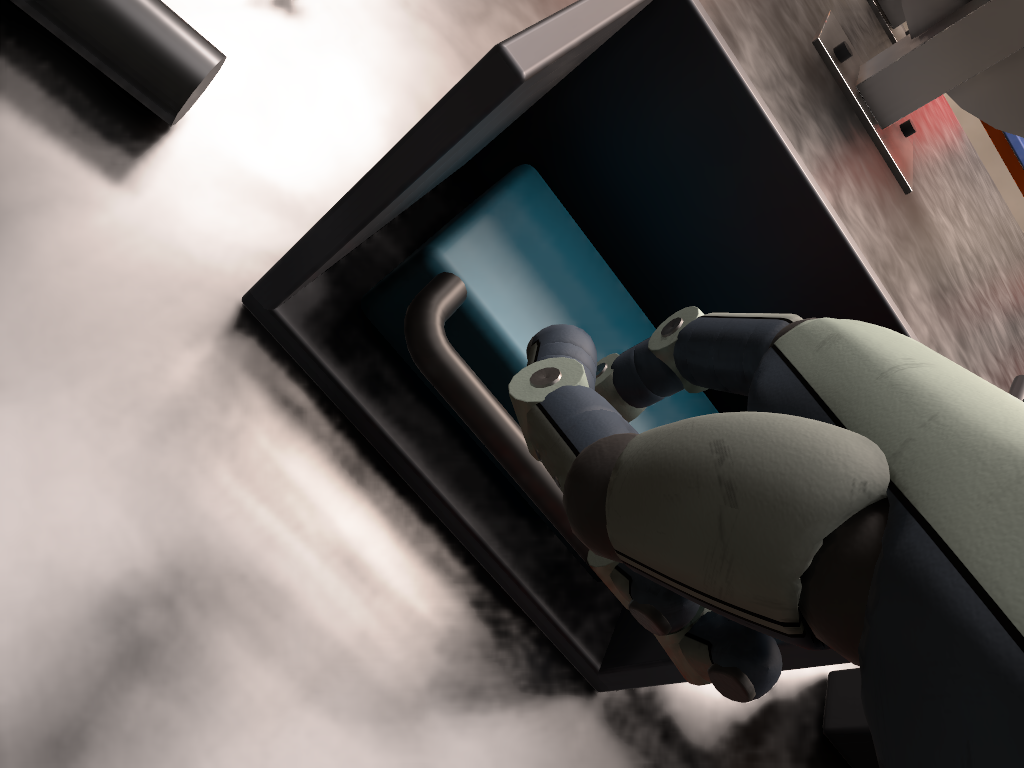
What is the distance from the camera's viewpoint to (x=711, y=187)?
11.85 inches

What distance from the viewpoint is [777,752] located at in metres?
0.36

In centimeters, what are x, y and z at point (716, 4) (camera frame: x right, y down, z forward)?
(21.0, -39.0, 75.9)

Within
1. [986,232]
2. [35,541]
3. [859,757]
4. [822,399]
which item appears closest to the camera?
[822,399]

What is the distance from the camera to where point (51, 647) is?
175mm

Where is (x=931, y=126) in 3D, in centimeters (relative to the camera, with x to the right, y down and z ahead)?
(86.1, -52.9, 151.5)

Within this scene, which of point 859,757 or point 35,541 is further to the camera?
point 859,757

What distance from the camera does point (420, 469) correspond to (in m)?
0.26

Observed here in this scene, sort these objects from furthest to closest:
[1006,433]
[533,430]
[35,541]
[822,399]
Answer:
[35,541], [533,430], [822,399], [1006,433]

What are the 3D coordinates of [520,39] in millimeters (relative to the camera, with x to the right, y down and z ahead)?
(2, -78, 167)

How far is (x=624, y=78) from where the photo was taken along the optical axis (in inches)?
11.44

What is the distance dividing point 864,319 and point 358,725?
9.71 inches

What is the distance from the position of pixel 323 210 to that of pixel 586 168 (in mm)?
113

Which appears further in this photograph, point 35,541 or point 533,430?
point 35,541

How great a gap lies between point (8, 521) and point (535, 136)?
239mm

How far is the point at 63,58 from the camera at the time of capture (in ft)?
0.76

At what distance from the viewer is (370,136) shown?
0.32 meters

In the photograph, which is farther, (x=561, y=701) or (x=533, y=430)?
(x=561, y=701)

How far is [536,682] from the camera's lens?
27.1cm

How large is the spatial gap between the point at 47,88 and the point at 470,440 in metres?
0.18

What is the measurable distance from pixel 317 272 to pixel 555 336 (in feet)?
0.38

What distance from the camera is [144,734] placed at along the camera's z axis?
0.18m

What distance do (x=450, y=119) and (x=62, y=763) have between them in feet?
0.57
